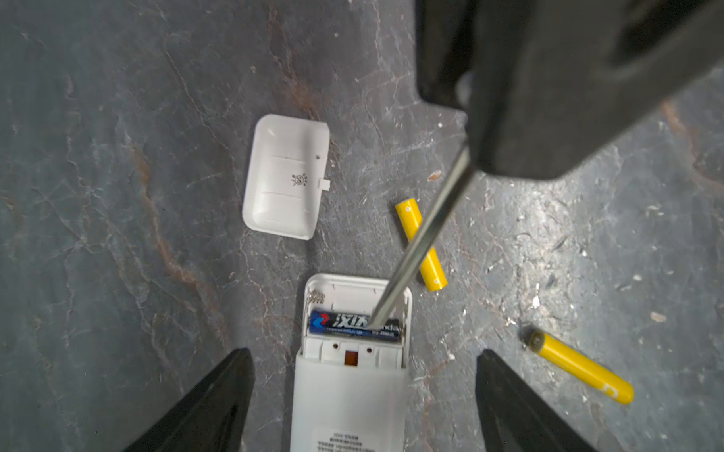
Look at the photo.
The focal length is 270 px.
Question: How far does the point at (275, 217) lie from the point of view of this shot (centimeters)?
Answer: About 13.5 cm

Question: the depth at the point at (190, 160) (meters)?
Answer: About 0.148 m

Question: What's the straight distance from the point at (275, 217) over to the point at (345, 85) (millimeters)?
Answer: About 75 mm

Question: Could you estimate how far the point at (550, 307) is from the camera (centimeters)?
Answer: About 13.2 cm

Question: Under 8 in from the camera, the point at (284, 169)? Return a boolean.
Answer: True

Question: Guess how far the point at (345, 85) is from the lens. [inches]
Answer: About 5.5 in

